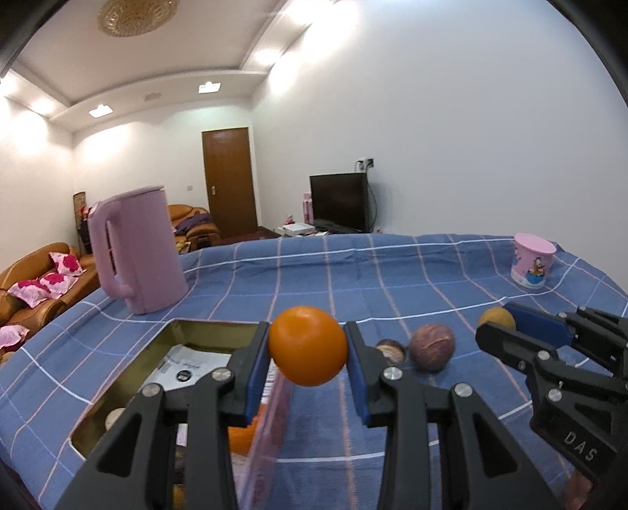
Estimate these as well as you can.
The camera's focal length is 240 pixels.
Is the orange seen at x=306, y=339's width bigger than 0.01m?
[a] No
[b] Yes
[b] Yes
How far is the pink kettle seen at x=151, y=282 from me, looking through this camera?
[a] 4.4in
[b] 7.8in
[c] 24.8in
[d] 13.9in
[d] 13.9in
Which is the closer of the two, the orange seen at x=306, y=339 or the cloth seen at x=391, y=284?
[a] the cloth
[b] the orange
[b] the orange
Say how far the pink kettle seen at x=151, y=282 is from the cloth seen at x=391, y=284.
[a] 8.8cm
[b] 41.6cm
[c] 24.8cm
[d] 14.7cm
[b] 41.6cm
